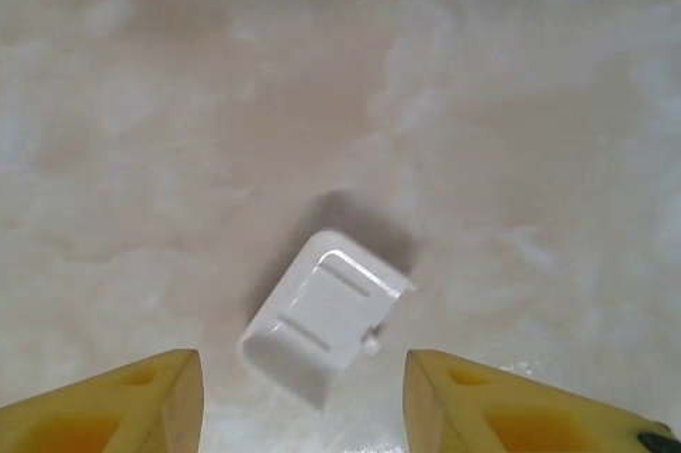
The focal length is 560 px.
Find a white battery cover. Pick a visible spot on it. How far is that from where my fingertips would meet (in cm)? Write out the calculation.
Where the fingertips would meet: at (303, 376), depth: about 9.3 cm
White battery cover: at (325, 317), depth: about 18.9 cm
Forward = object depth - fingertip depth = 18.9 - 9.3 = 9.6 cm
Right of the fingertips: about 0.8 cm
Down from the fingertips: about 1.6 cm
Total distance = sqrt(forward^2 + right^2 + down^2) = sqrt(9.6^2 + 0.8^2 + 1.6^2) = 9.8 cm
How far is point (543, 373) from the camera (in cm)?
18.4
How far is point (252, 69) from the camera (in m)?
0.183
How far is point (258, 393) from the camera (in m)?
0.194
